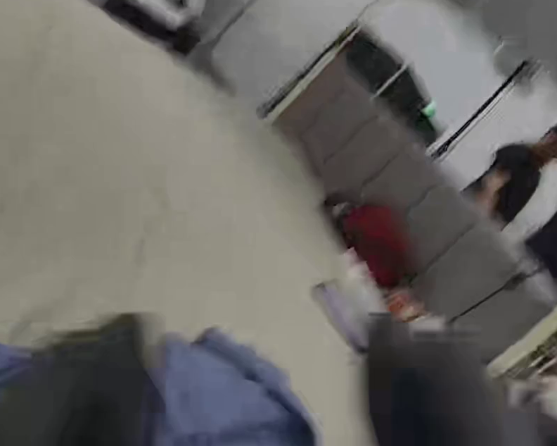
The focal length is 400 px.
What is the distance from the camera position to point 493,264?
0.976m

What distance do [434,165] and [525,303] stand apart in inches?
18.82

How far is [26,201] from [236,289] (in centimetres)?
31.7

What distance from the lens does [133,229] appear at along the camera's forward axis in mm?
470

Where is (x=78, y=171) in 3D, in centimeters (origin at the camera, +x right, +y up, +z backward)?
(-24.5, 5.6, -44.7)

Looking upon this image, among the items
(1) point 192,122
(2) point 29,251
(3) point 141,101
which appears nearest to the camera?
(2) point 29,251

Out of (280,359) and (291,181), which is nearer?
(280,359)

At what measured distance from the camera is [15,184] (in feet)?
1.127

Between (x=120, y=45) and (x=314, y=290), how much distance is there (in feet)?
2.459

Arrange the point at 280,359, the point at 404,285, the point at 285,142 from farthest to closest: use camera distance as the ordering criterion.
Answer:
the point at 285,142
the point at 404,285
the point at 280,359

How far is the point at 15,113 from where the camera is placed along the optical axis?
40.3 cm

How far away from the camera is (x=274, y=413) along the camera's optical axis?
0.370m

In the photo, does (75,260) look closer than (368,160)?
Yes

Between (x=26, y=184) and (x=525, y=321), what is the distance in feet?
3.601

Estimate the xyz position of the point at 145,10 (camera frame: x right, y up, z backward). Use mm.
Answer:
(-844, 1322, -2176)

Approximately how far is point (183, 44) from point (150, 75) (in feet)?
5.967

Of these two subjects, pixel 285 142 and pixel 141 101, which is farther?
pixel 285 142

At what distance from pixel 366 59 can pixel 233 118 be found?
369.6cm

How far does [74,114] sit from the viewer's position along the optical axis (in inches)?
20.30

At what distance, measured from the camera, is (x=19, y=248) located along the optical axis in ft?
1.006

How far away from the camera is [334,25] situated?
9.172 feet

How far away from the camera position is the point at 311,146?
4.510 ft

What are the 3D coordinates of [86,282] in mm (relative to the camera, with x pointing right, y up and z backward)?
(-180, -62, -353)
